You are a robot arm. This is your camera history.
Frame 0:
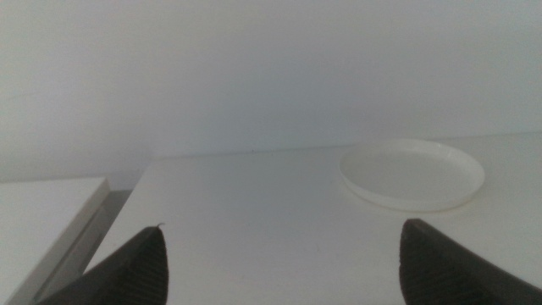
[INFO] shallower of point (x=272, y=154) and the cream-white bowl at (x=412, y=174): the cream-white bowl at (x=412, y=174)
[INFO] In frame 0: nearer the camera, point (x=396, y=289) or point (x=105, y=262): point (x=105, y=262)
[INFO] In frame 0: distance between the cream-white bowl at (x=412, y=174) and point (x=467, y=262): 19.6 inches
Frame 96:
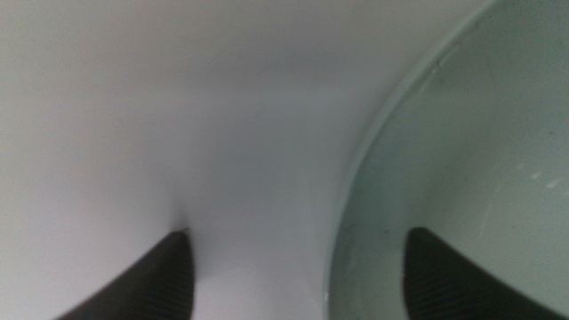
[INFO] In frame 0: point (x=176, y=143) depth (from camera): 25.5 inches
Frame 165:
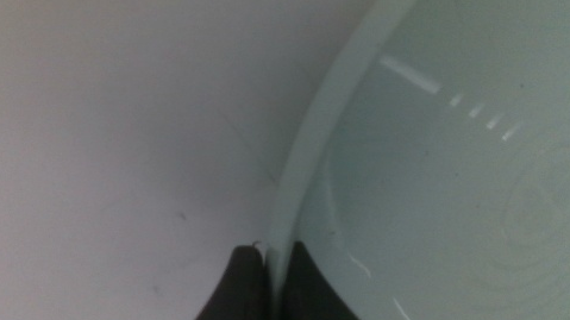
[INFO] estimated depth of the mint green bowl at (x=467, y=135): 5.6 inches
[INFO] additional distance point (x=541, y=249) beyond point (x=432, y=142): 1.1 inches
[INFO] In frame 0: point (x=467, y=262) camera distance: 3.5 inches
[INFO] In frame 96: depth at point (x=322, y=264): 4.8 inches
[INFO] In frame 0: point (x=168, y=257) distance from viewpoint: 16.7 inches
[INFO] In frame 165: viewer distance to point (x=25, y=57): 4.3 inches
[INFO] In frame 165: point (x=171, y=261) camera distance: 5.2 inches
